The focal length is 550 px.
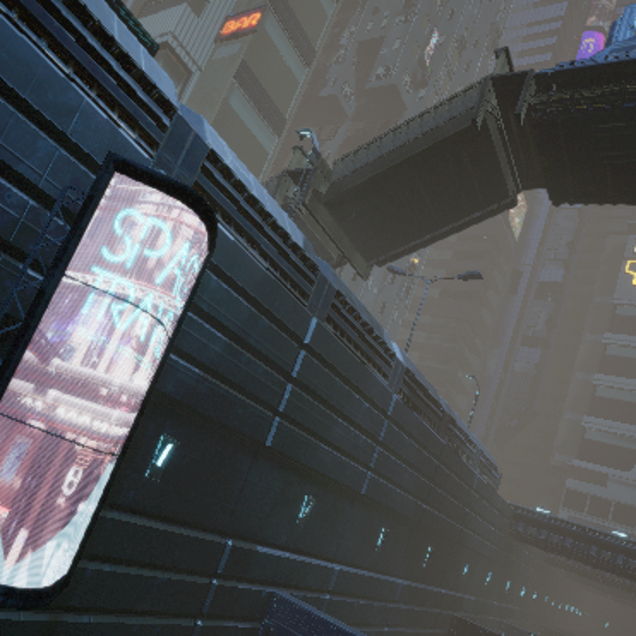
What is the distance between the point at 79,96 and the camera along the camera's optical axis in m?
8.37

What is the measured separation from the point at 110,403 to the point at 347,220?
13472 millimetres

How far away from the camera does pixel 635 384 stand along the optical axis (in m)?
73.6

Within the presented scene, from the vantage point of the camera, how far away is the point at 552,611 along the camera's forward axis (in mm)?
58141

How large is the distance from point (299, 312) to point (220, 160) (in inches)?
164

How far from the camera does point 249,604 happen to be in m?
13.4

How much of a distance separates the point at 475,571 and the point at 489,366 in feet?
152

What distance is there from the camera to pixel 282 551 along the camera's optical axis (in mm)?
14840

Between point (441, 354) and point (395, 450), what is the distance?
5074 centimetres

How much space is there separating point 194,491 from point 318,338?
17.0ft

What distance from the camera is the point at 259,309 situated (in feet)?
41.6

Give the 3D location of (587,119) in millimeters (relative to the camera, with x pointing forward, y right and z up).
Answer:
(16910, 7539, 5554)

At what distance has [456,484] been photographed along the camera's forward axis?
25.8 m

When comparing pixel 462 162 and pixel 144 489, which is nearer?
pixel 144 489

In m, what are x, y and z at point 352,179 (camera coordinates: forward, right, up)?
(19.91, 1.11, 4.79)

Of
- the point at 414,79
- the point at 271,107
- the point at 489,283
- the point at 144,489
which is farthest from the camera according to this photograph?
the point at 489,283

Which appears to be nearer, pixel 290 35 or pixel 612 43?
pixel 612 43

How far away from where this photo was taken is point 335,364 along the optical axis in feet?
50.9

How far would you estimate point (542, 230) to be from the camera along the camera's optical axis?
8094 centimetres

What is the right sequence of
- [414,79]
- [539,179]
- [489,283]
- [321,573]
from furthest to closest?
[489,283]
[414,79]
[539,179]
[321,573]

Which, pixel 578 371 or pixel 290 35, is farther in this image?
pixel 578 371

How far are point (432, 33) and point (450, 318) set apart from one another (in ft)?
105

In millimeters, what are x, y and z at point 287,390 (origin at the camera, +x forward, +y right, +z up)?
(13851, -830, -1878)
